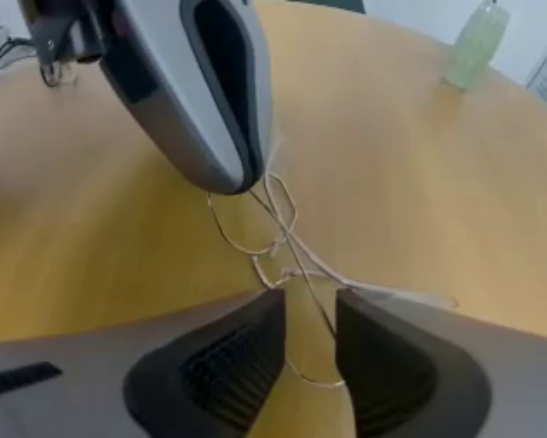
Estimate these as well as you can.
farther from viewpoint the surface at (177, 77) vs the surface at (224, 13) = surface at (224, 13)
distance between the surface at (224, 13) and the surface at (318, 56) (mm) = 223
the surface at (358, 150) to the surface at (528, 254) straight line (mm) = 163
the surface at (358, 150) depth value (mm) = 195
camera range gap the surface at (318, 56) over the surface at (528, 254) (mm) = 128
the surface at (532, 256) z distance from camera (mm) = 153
the surface at (80, 160) range from camera (mm) = 173
